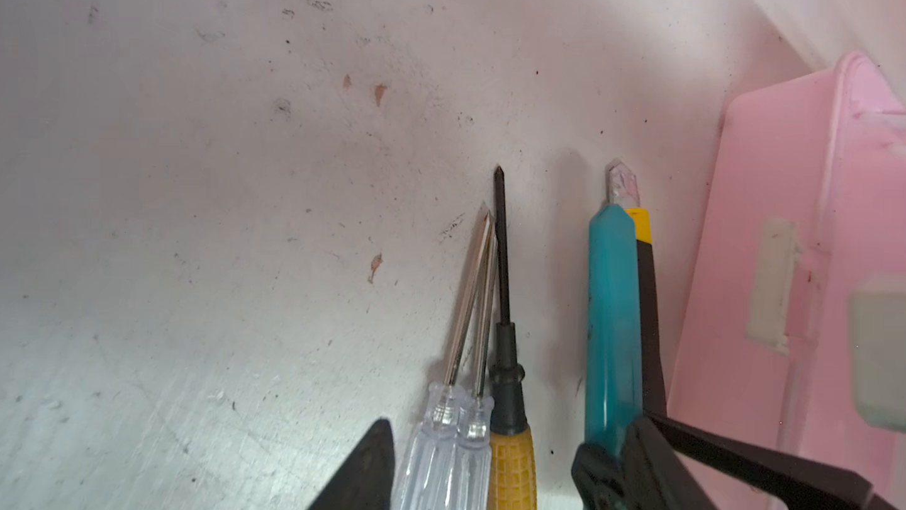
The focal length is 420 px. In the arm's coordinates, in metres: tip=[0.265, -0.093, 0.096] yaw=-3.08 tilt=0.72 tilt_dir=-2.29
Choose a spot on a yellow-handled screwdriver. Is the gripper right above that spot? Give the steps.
Yellow-handled screwdriver: at (511, 474)
Where the gripper would land: (385, 348)
Error right in the image ≈ 0.049 m
Error up in the image ≈ -0.054 m
Image right, in the arm's axes = (cos(yaw), sin(yaw)) = (cos(-3.08), sin(-3.08)) = (-0.998, -0.062)
Image up, in the arm's axes = (-sin(yaw), cos(yaw)) = (0.062, -0.998)
Move = error right * image right + error up * image up = 0.049 * (-0.998, -0.062) + (-0.054) * (0.062, -0.998) = (-0.052, 0.051) m
Target = tip + move = (0.265, -0.093) + (-0.052, 0.051) = (0.213, -0.042) m
Length of the move = sqrt((-0.052)^2 + 0.051^2) = 0.073 m
Lined up (within 0.02 m)? 0.073 >= 0.02, so no
